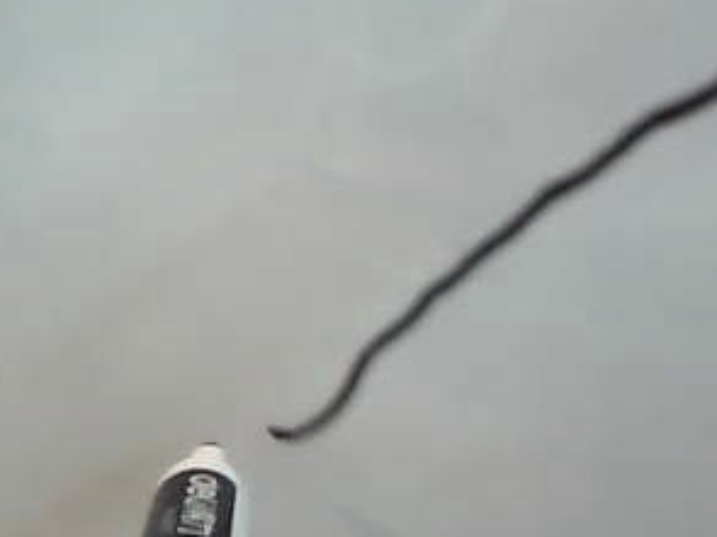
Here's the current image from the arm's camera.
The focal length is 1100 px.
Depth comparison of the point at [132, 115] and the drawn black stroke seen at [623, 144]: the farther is the point at [132, 115].
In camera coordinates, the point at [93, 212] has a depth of 0.23 m.
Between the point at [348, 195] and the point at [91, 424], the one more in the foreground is the point at [348, 195].
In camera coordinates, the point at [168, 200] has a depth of 0.21 m.
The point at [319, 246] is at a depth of 0.20 m.
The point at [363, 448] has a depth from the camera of 0.21 m.
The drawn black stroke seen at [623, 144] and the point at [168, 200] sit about 0.09 m from each other.
